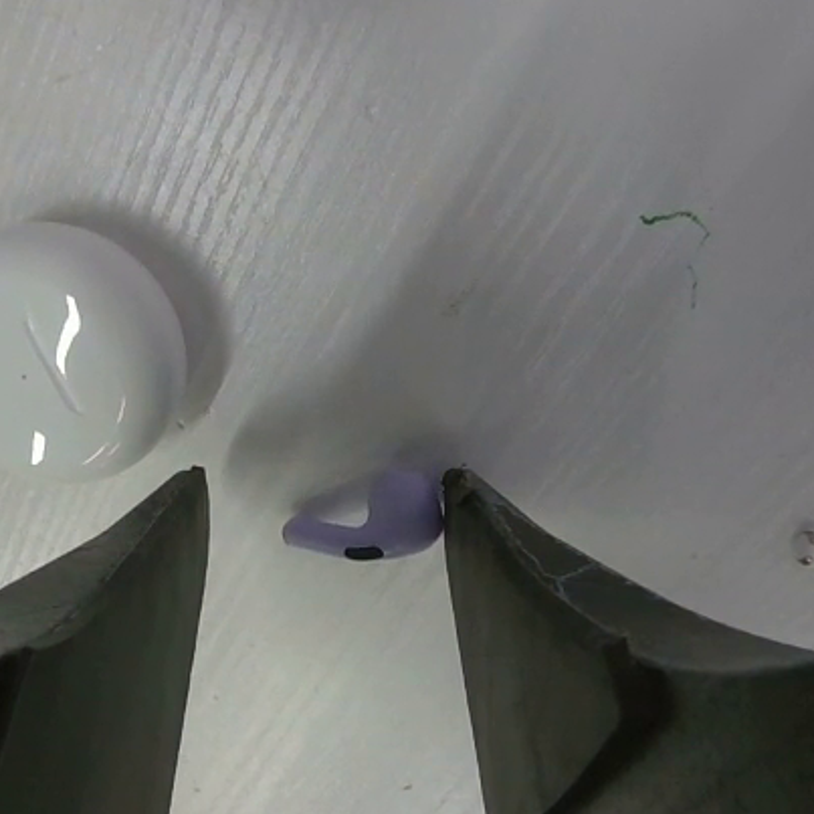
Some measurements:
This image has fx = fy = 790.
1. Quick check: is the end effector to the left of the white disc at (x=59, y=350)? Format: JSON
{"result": false}
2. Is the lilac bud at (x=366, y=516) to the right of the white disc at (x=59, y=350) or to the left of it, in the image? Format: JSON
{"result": "right"}
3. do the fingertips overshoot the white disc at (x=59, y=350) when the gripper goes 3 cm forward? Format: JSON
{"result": true}
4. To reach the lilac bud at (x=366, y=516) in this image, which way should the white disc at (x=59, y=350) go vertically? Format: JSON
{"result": "down"}
